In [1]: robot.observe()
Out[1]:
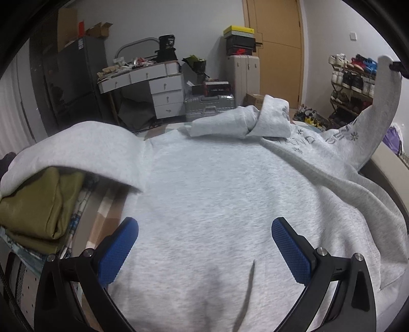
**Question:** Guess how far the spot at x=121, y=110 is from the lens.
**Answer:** 1.62 m

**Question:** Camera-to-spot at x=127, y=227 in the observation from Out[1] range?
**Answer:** 0.09 m

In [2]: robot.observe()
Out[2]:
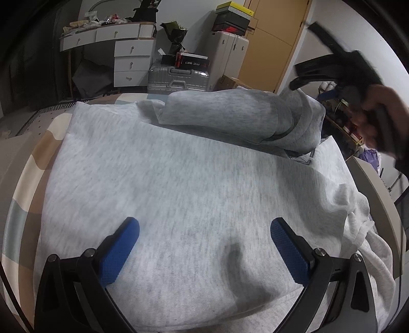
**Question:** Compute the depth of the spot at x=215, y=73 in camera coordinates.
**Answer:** 1.24 m

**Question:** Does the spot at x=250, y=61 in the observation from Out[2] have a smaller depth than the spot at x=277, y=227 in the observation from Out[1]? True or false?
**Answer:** false

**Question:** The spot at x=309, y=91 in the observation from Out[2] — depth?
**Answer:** 1.34 m

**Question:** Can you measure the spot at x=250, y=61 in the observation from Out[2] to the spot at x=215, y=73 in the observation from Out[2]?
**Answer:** 0.84 m

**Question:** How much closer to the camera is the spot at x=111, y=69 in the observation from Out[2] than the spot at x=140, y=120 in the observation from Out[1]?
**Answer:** 0.57 m

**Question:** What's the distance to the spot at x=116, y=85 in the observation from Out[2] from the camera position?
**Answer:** 1.16 m

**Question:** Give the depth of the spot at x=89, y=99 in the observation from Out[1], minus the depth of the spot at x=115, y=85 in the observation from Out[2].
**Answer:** 0.20 m

